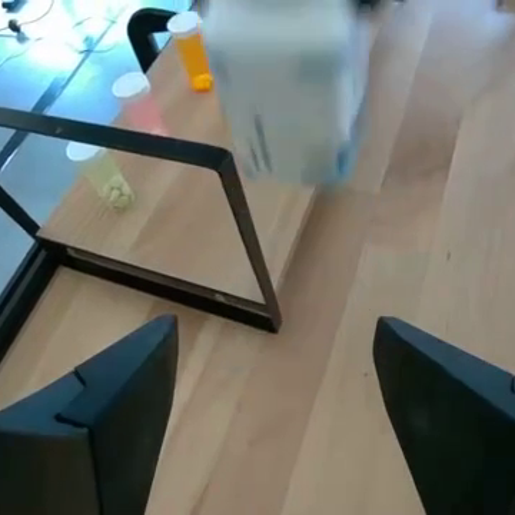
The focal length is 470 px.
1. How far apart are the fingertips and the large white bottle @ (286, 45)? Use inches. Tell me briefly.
Approximately 2.7in.
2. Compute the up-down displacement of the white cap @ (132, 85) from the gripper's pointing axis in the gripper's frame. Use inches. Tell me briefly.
Approximately 2.4in up.
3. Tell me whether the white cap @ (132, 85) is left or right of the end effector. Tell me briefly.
The answer is left.
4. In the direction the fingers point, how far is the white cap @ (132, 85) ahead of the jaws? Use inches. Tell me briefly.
10.4in forward.
